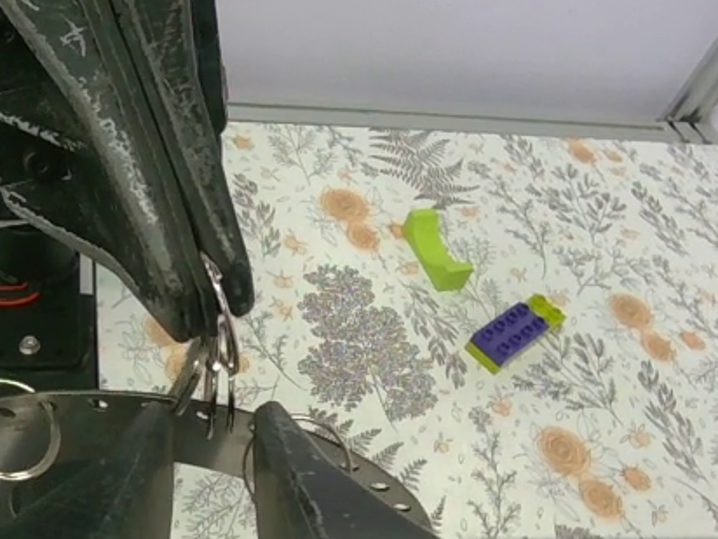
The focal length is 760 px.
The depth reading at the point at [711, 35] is 96.5cm.
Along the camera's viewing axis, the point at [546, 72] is 94.3cm out.
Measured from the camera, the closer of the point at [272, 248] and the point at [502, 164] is the point at [272, 248].
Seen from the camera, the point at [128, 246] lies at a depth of 13.1cm.
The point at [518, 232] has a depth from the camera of 74.7cm.
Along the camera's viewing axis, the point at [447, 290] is 66.5cm out.
